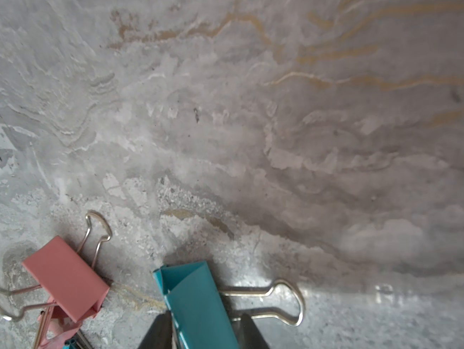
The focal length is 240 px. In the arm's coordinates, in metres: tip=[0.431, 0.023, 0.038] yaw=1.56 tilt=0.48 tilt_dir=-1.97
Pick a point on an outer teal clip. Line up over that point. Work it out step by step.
Outer teal clip: pixel (198, 334)
Spot straight below the gripper: (224, 295)
Error right in the picture ≈ -0.006 m
Error up in the picture ≈ -0.011 m
Picture right, in the arm's axes = (cos(yaw), sin(yaw)) = (cos(1.56), sin(1.56)) = (0.011, 1.000)
Picture up, in the arm's axes = (-sin(yaw), cos(yaw)) = (-1.000, 0.011)
Move = error right × picture right + error up × picture up = -0.006 × (0.011, 1.000) + (-0.011) × (-1.000, 0.011) = (0.011, -0.006) m
Goal = tip + move = (0.431, 0.023) + (0.011, -0.006) = (0.442, 0.017) m
Length of the move = √(0.011² + (-0.006)²) = 0.013 m
Already lined up (within 0.02 m)? 0.013 < 0.02, so yes
